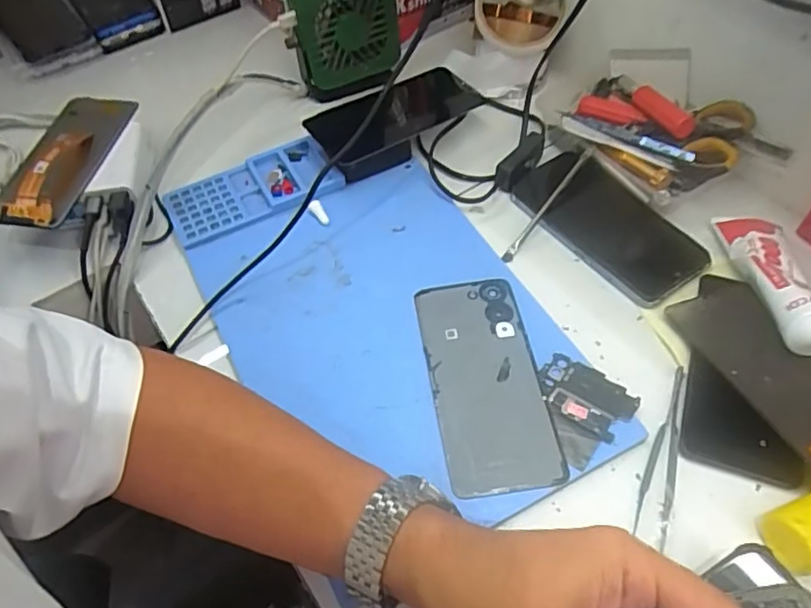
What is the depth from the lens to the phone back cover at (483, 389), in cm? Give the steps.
Edges: (469, 283), (512, 493)
True span across the line of sight ≈ 14.8 cm
Apparent span = √((512 − 469)² + (493 − 283)²) = 214 px
Focal length ≈ 600 px
Distance from the camera = focal length × true span ÷ apparent span = 600 × 14.8 ÷ 214 = 41.5 cm
